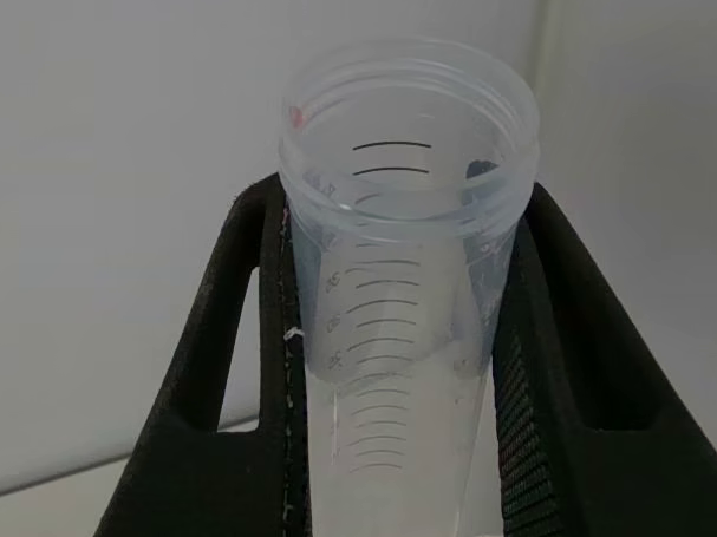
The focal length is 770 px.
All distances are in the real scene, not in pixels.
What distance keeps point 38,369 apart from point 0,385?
0.061 feet

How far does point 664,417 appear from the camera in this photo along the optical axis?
114 mm

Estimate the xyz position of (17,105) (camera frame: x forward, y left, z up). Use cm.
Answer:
(25.4, 11.6, 5.5)

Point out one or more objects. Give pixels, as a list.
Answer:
- clear test tube [399, 290]

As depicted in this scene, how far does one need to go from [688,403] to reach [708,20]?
0.479ft

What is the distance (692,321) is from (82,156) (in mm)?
231

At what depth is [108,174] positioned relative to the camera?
28.7 centimetres

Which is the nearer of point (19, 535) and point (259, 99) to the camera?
point (259, 99)

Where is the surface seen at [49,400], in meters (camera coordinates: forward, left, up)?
(0.368, 0.150, -0.064)

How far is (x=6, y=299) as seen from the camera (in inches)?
12.34

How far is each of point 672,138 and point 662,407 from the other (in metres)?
0.173

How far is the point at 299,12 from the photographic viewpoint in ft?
0.879

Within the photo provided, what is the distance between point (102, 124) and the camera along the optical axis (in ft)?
0.890

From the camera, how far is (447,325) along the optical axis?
147mm

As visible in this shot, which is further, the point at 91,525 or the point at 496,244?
the point at 91,525

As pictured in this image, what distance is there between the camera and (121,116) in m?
0.272

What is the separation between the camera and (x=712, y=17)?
0.752ft

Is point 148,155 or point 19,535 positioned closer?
point 148,155
